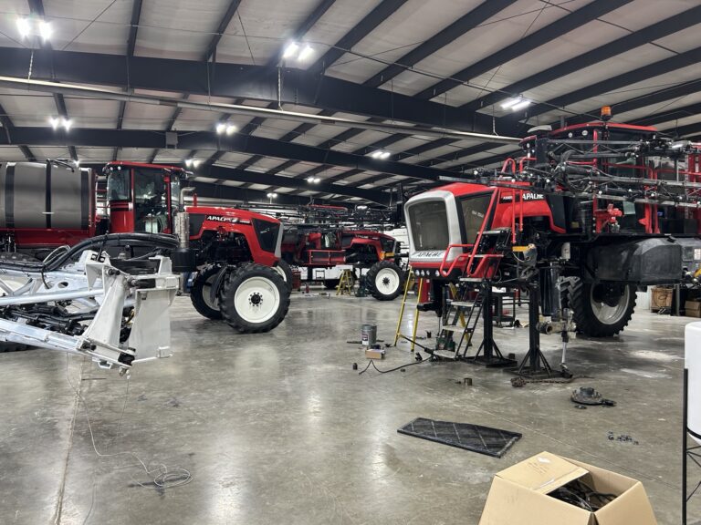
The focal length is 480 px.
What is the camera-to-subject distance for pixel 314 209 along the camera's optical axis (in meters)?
15.2

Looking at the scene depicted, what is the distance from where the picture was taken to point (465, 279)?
17.0ft

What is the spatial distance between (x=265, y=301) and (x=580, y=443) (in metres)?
5.38

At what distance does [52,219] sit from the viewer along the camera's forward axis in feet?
21.9

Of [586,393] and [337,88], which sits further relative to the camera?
[337,88]

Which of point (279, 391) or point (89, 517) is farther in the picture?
point (279, 391)

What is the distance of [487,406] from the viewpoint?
13.2 feet

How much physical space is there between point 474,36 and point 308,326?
5532 mm

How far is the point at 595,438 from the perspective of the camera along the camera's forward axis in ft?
10.8

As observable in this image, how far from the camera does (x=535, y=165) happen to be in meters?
4.94

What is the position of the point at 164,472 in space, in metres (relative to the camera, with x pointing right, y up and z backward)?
(-1.08, -1.22, -2.81)

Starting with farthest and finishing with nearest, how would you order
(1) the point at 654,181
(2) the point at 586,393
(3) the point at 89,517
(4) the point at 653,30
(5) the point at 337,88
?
1. (5) the point at 337,88
2. (4) the point at 653,30
3. (1) the point at 654,181
4. (2) the point at 586,393
5. (3) the point at 89,517

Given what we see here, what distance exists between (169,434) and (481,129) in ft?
31.8

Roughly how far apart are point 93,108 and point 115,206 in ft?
13.9

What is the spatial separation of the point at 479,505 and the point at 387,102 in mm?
8762

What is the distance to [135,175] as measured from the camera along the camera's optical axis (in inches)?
309

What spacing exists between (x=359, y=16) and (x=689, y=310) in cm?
912

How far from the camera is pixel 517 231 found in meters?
5.06

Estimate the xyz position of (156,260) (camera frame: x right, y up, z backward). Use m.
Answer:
(-1.60, 0.02, -3.97)

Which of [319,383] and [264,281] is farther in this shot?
[264,281]

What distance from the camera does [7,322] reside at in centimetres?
375

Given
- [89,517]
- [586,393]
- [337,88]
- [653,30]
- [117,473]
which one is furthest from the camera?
[337,88]

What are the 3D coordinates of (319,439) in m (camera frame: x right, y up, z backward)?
(-0.21, -1.21, -3.28)
